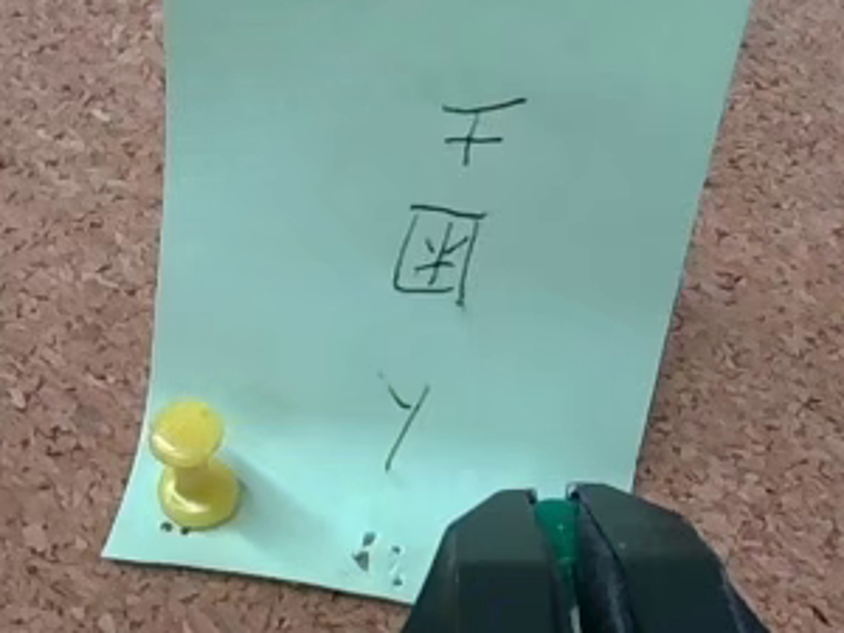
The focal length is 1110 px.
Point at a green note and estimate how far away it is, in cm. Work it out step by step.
Pixel: (459, 23)
Edge pixels: (166, 166), (687, 241)
Size in pixels = sqrt((687 - 166)^2 + (241 - 166)^2) = 526 px
Physical size: about 4.9 cm
Depth = focal length * physical size / size in pixels = 1110 * 4.9 / 526 = 10.3 cm
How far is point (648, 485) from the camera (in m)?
0.117
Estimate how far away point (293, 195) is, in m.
0.104
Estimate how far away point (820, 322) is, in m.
0.132
